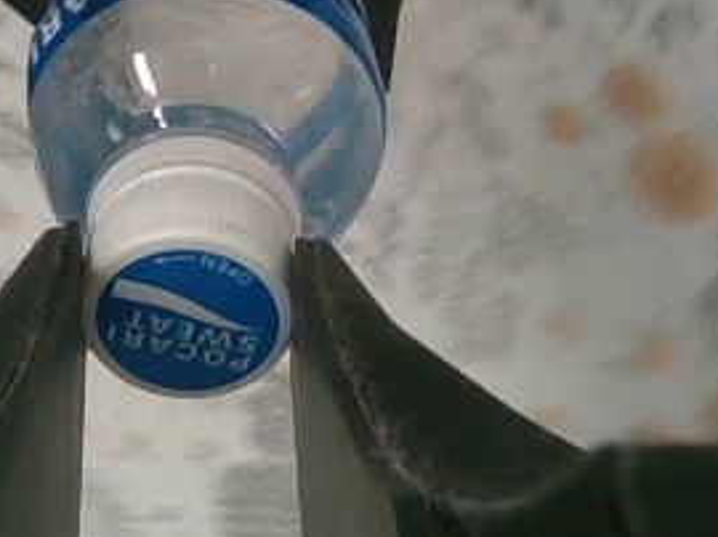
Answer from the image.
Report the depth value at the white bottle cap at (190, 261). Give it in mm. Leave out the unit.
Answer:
133
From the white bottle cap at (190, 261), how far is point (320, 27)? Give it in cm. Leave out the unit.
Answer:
5.4
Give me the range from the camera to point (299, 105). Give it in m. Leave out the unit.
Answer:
0.166
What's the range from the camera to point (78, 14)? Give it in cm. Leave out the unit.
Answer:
16.2
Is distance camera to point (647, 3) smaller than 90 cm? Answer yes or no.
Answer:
Yes.
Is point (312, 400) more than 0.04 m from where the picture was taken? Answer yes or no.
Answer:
Yes.
